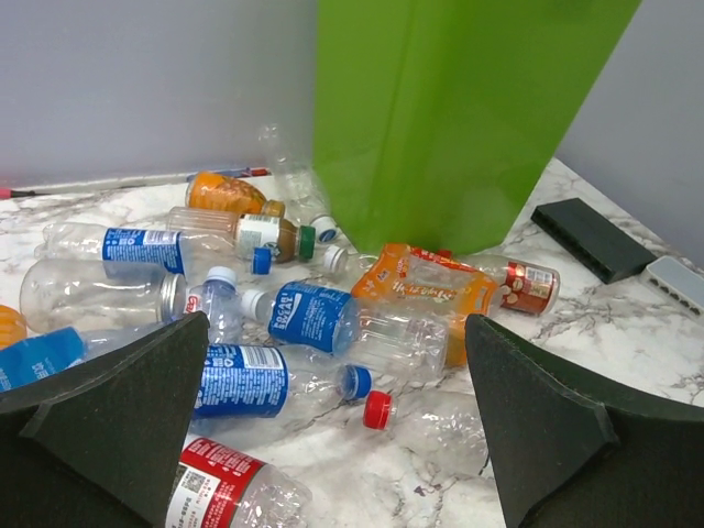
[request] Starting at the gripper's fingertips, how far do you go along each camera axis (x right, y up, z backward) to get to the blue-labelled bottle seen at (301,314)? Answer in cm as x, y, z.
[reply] [-4.4, -2.3, -25.8]
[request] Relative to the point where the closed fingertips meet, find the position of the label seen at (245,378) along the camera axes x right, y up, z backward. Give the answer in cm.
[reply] [-7.5, -6.3, -17.1]
